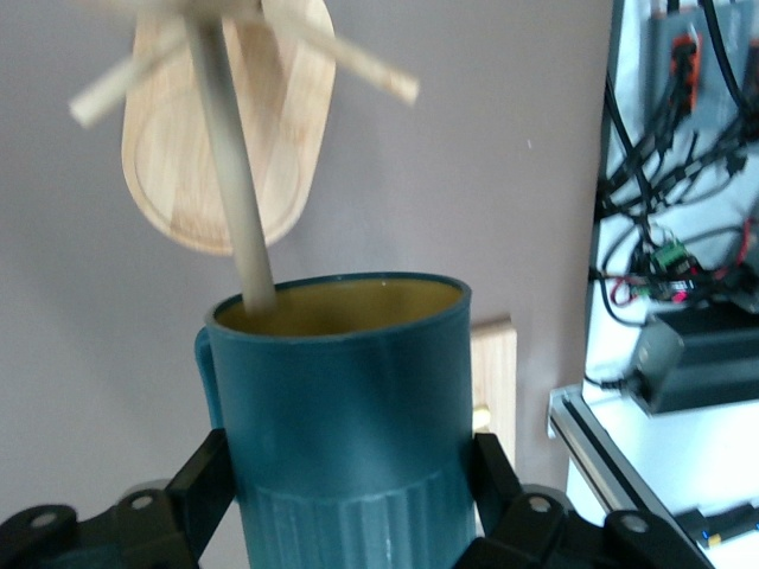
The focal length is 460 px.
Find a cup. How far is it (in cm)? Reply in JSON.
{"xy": [338, 391], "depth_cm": 10.6}
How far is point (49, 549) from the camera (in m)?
0.096
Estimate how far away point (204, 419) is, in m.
0.478
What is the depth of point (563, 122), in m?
0.388
